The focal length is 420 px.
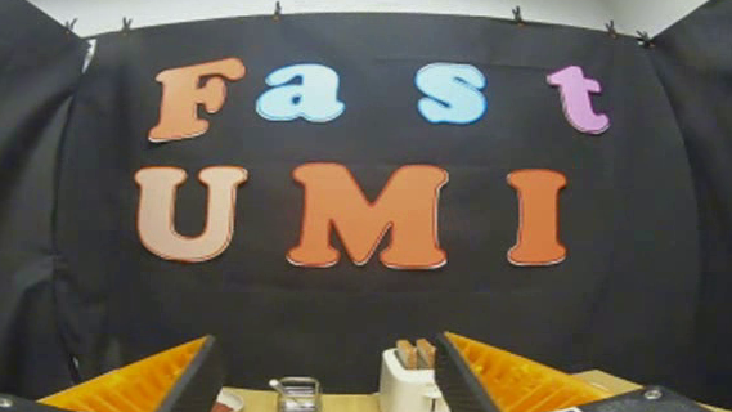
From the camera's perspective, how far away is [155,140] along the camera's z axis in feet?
2.827

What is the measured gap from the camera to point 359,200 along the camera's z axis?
0.845 meters

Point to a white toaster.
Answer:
[413,390]

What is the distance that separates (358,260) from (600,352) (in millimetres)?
611

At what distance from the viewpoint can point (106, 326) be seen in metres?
0.818

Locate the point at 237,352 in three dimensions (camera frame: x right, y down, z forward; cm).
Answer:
(-25.8, 34.9, 79.4)

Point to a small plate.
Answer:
(225, 410)

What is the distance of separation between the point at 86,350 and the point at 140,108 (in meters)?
0.687

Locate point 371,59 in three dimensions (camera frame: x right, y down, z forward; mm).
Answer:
(19, -379, 905)

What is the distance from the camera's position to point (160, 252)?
32.40 inches

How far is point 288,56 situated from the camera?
0.908 metres

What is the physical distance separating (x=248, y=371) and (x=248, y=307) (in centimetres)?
16.1

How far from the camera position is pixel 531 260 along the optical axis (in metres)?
0.828

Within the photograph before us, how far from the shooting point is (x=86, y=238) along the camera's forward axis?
2.704ft

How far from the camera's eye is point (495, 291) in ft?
2.688

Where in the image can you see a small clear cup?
(296, 401)

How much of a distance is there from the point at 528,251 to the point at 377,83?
1.718ft
